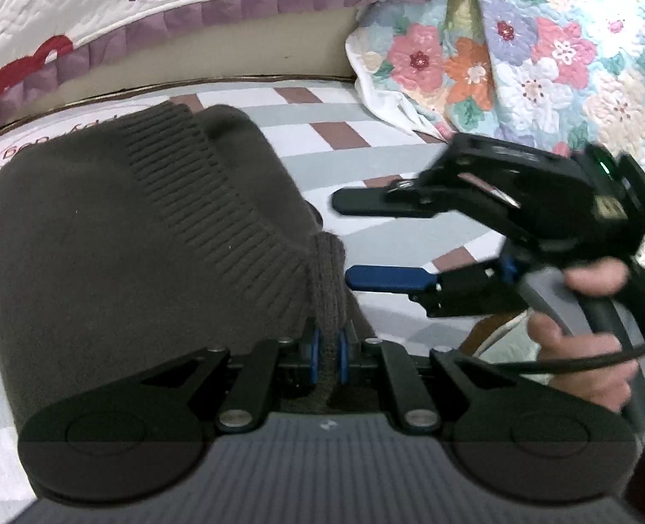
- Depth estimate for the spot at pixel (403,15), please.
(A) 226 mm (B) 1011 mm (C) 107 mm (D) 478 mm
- D
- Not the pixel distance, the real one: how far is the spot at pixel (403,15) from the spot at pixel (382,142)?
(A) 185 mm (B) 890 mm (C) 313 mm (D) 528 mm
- C
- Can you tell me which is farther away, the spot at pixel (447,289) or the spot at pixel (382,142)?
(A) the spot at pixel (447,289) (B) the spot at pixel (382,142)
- B
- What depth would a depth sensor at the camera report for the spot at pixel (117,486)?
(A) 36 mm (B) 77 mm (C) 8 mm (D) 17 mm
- A
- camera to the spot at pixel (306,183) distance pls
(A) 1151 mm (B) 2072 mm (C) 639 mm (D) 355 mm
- D
